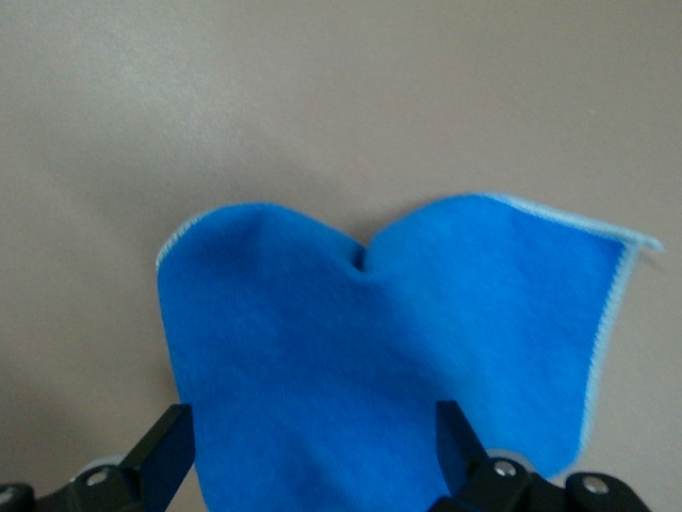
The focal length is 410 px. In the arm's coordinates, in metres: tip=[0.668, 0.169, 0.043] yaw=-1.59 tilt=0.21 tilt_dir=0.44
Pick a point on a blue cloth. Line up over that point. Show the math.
Blue cloth: pixel (318, 346)
Spot straight below the gripper: (325, 390)
Offset right in the picture ≈ -0.002 m
Offset up in the picture ≈ 0.021 m
Picture right, in the arm's axes = (cos(yaw), sin(yaw)) = (cos(-1.59), sin(-1.59)) = (-0.019, -1.000)
Picture up, in the arm's axes = (-sin(yaw), cos(yaw)) = (1.000, -0.019)
Move = offset right × picture right + offset up × picture up = -0.002 × (-0.019, -1.000) + 0.021 × (1.000, -0.019) = (0.021, 0.002) m
Goal = tip + move = (0.668, 0.169) + (0.021, 0.002) = (0.689, 0.171) m
Length of the move = √(0.021² + 0.002²) = 0.021 m
Lined up before the move (within 0.02 m)? 0.021 ≥ 0.02, so no
